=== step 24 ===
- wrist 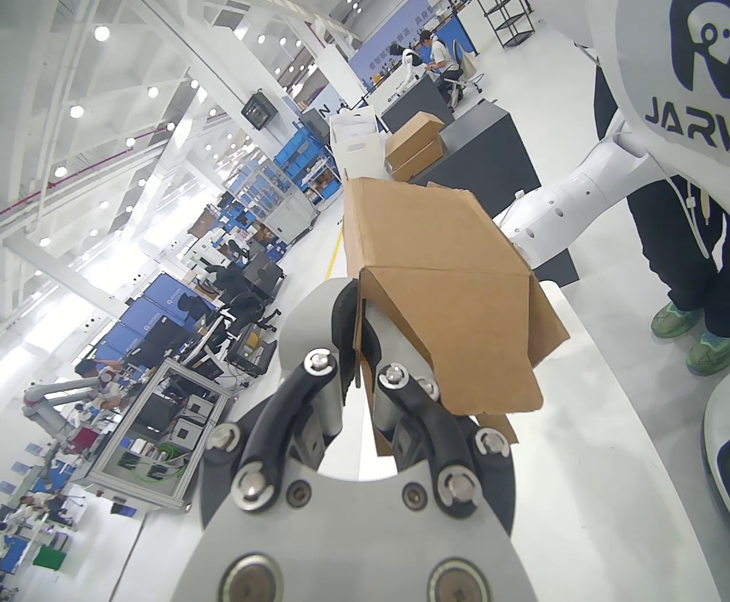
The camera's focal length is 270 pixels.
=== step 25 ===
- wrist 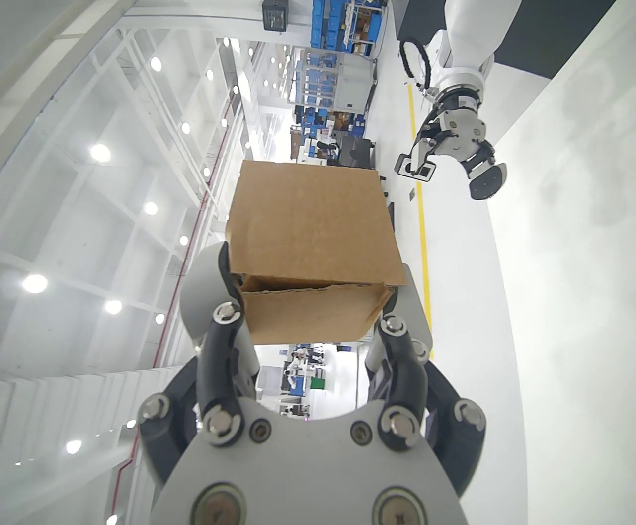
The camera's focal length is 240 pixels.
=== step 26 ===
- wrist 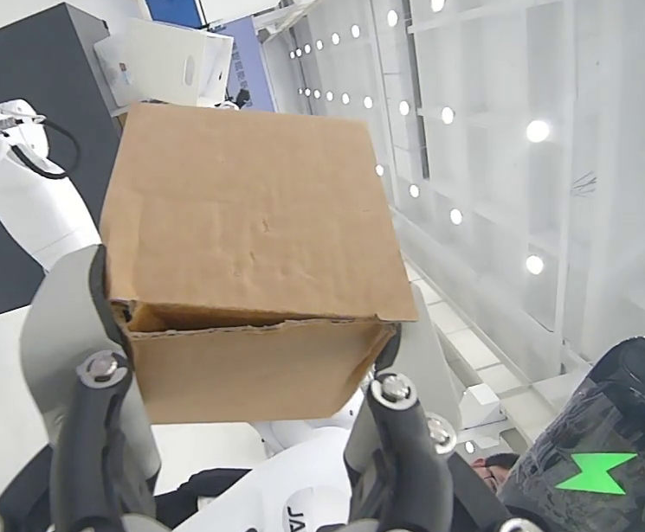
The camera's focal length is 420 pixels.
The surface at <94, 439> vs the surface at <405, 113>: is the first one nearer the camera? Yep
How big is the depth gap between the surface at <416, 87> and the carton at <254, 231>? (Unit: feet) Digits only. 25.6
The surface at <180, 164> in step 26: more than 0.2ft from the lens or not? Yep
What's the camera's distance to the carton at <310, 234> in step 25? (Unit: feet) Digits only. 0.4
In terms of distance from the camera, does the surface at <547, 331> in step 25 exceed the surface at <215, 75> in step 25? Nope
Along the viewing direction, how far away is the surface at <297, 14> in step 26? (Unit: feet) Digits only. 25.9
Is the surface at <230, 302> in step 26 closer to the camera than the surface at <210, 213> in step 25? Yep
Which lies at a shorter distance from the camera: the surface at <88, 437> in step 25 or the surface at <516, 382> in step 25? surface at <516, 382> in step 25
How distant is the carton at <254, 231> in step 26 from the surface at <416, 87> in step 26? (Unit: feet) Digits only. 28.2
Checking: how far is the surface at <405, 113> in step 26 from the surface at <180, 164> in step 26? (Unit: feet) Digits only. 28.3
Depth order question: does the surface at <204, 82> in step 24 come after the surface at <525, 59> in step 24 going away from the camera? Yep
